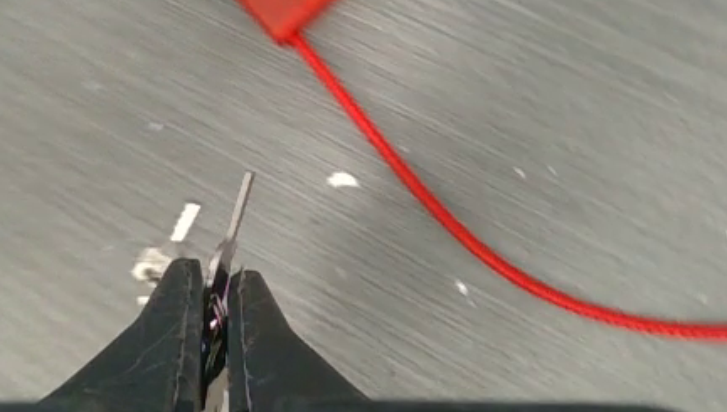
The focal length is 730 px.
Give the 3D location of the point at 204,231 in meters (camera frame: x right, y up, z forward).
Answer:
(-0.067, -0.011, 0.300)

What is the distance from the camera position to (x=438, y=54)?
29.7 cm

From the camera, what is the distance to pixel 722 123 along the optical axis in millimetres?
292

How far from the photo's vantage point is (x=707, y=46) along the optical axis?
293 millimetres

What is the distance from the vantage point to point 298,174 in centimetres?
29.9

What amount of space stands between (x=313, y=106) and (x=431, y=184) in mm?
57

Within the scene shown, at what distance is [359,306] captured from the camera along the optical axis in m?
0.297

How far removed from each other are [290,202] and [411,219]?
49mm

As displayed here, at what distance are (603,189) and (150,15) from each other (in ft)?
0.641

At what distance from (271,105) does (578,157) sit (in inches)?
4.74

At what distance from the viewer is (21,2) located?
12.06 inches

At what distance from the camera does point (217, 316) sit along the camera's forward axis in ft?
0.401

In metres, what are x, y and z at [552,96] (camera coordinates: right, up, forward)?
(0.070, 0.042, 0.295)

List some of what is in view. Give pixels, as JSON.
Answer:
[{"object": "key", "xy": [236, 219]}]

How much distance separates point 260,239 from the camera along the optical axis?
11.79 inches
